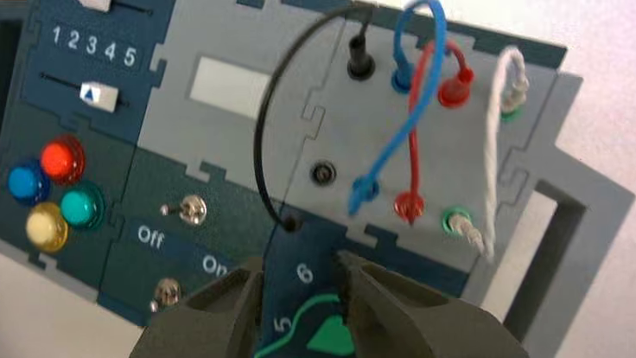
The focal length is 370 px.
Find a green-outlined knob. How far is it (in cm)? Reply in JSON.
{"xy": [332, 336], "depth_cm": 17.5}
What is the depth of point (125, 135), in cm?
22.4
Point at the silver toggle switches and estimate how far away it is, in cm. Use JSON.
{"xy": [193, 210], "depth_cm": 21.0}
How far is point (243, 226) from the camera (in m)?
0.207
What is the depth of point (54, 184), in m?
0.243
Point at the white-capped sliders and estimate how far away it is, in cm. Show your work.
Location: (99, 97)
Edge pixels: (79, 90), (115, 101)
Apparent span = sqrt((115 - 79)^2 + (101 - 90)^2) = 38 px
Real span: about 2.1 cm
Distance = focal length * real span / apparent span = 370 * 2.1 / 38 = 20.4 cm
